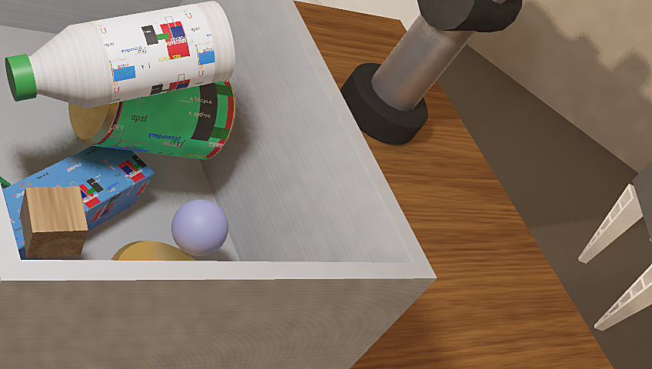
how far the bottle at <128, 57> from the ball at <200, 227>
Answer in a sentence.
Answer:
Going straight from the bottle at <128, 57> to the ball at <200, 227> covers 14.1 centimetres.
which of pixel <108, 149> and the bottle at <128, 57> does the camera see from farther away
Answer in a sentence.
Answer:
Comparing how far pixel <108, 149> and the bottle at <128, 57> are from the camera, the farther is pixel <108, 149>.
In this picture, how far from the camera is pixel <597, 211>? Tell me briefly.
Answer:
The distance from the camera to pixel <597, 211> is 305.0 centimetres.
